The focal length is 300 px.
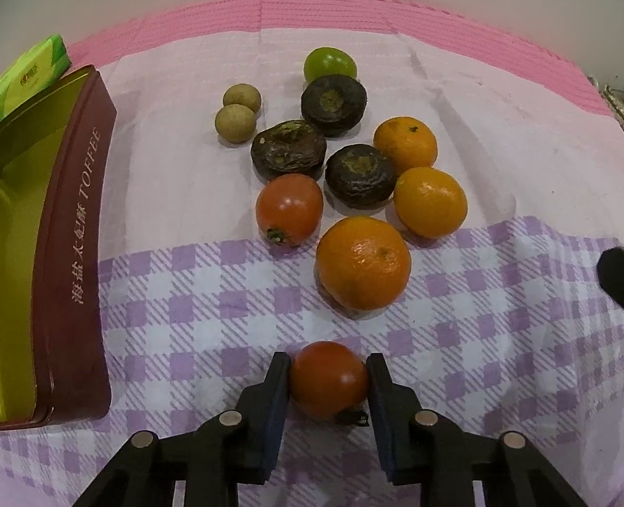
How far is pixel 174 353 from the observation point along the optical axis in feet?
0.394

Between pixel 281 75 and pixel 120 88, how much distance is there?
0.148 metres

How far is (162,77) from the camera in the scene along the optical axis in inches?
7.99

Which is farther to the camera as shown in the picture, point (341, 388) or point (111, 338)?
point (111, 338)

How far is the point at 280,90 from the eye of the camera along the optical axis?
0.642 ft

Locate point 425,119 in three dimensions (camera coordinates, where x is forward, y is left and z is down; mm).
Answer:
(193, -81, -100)

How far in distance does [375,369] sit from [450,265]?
0.258ft

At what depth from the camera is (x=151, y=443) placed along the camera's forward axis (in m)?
0.061

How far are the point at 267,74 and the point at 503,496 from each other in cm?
26.9

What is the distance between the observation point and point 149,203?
151mm

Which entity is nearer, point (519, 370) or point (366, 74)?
point (519, 370)

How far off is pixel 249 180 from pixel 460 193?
11.1 centimetres

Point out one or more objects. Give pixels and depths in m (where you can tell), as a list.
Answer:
- red tomato (330, 379): 0.098 m
- open maroon toffee tin (15, 266)
- green fruit (330, 64): 0.170 m
- green tissue pack (23, 76)

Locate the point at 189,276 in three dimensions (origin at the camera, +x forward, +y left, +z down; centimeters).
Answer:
(13.5, 5.9, 1.0)

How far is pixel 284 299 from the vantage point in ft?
0.440

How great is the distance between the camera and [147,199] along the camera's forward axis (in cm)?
15.2

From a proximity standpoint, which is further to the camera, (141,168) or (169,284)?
(141,168)

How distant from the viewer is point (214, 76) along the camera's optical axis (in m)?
0.202
